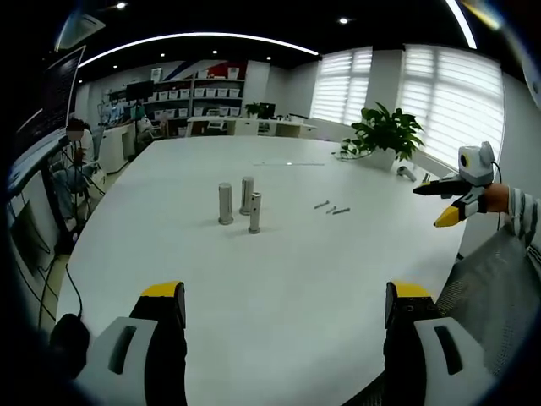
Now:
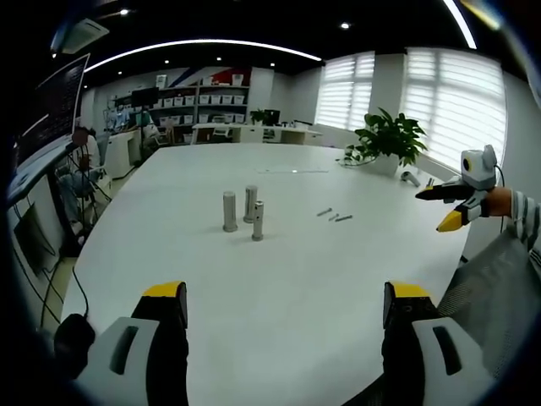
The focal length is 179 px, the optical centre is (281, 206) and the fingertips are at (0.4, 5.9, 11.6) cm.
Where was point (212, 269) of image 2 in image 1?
[208, 263]
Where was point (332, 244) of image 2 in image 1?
[330, 238]
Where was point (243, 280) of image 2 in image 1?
[239, 274]
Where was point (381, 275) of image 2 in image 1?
[378, 270]
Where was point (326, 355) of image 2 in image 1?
[324, 353]
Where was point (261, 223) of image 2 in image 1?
[258, 216]
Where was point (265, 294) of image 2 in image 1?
[263, 289]
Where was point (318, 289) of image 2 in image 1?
[315, 284]
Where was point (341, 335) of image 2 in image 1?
[339, 331]
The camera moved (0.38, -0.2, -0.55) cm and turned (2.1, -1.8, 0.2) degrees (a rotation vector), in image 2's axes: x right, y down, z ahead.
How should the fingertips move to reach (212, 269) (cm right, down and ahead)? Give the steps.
Match in image 1: (208, 263)
Lens distortion: small
Without the rotation = (208, 263) rotated by (-2.1, 1.8, -0.2) degrees = (214, 270)
Disparity in x = 214 - 212 = 2 px, too small to triangulate
Depth by eye: about 21.2 cm
Right of the camera: about -9.0 cm
Down from the camera: about 8.2 cm
Offset = (right, down, depth) - fingertips = (-9.0, 8.2, 21.2) - (0.4, 5.9, 11.6) = (-9.4, 2.3, 9.6) cm
Would closing now pinch that exact spot? no
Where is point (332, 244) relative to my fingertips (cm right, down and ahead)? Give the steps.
Match in image 1: (330, 238)
Lens distortion: small
Without the rotation = (330, 238) rotated by (-2.1, 1.8, -0.2) degrees = (337, 245)
Disparity in x = 337 - 332 = 5 px, too small to triangulate
Depth by eye: about 28.8 cm
Right of the camera: about 8.6 cm
Down from the camera: about 6.4 cm
Offset = (right, down, depth) - fingertips = (8.6, 6.4, 28.8) - (0.4, 5.9, 11.6) = (8.2, 0.5, 17.2) cm
Would closing now pinch that exact spot? no
